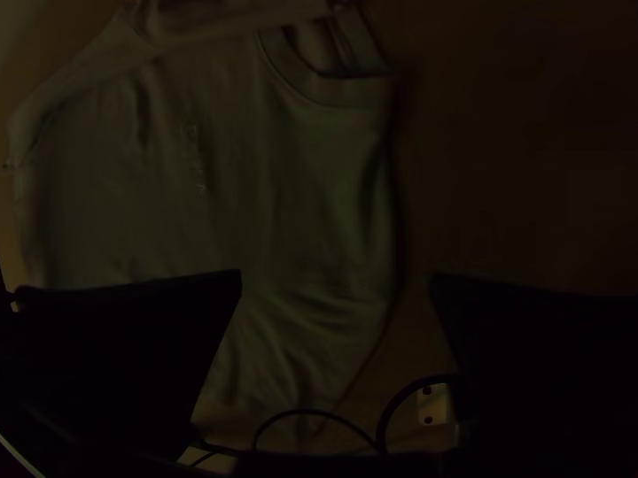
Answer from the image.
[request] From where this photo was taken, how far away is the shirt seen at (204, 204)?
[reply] 9.3 inches
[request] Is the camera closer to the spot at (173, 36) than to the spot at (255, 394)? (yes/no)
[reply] Yes
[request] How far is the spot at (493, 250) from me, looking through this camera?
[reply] 7.6 inches
